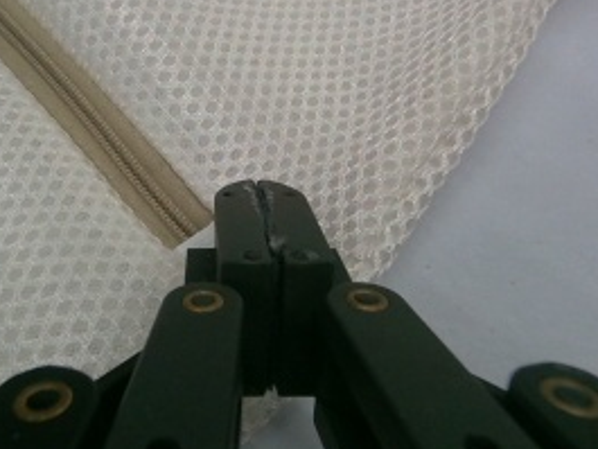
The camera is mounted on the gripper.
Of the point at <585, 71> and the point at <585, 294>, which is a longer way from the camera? The point at <585, 71>.
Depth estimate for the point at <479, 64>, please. 11.4 centimeters.
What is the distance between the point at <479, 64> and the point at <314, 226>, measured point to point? 6.0 centimeters.
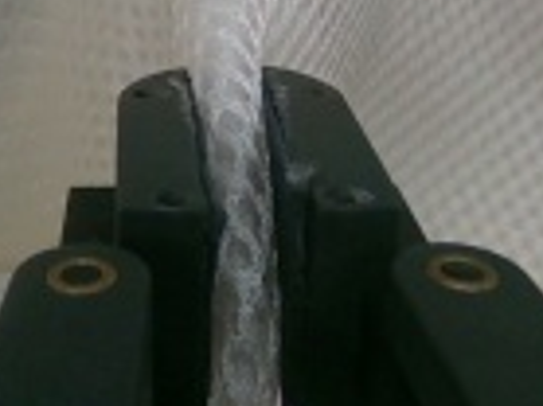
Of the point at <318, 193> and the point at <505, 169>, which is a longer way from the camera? The point at <505, 169>.
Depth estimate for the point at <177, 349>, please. 8.5 centimeters.
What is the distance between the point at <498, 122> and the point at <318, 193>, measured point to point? 14.0 centimeters.
